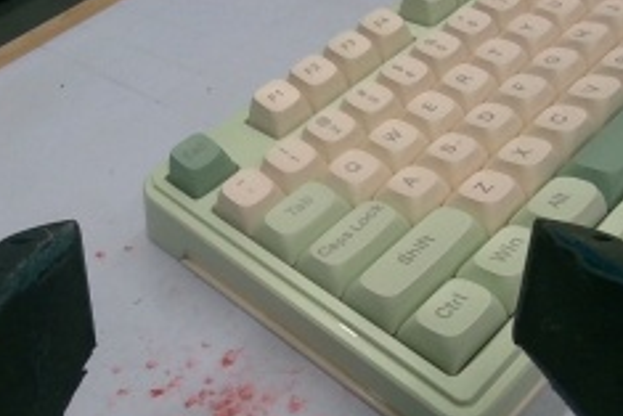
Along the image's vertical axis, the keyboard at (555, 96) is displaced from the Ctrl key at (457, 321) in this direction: up.
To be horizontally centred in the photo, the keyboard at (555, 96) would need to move left.
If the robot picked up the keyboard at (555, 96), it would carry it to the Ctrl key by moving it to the left in the frame.
